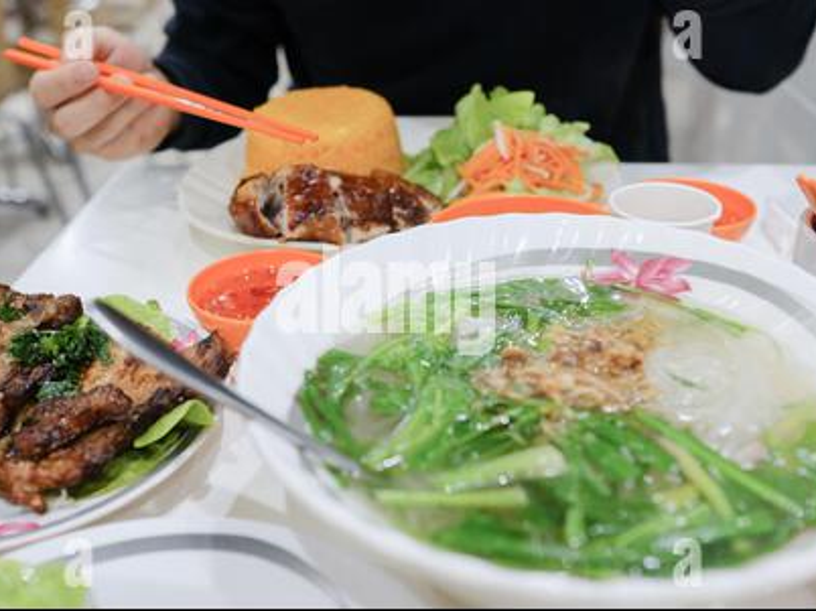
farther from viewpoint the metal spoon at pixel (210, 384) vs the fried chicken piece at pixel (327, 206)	The fried chicken piece
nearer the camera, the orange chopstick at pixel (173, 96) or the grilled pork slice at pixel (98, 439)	The grilled pork slice
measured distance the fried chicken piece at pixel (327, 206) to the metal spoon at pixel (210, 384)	29 centimeters
